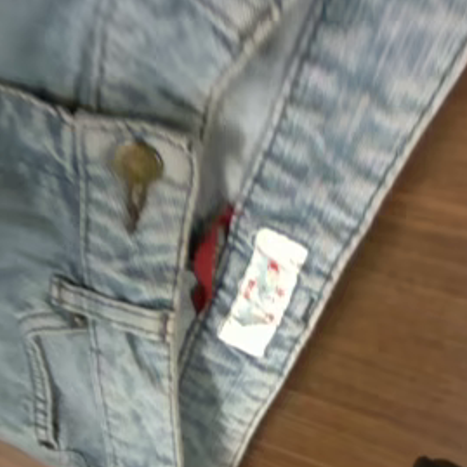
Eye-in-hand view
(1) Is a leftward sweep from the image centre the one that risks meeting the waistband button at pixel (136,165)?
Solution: Yes.
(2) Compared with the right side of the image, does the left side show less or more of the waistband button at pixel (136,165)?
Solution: More.
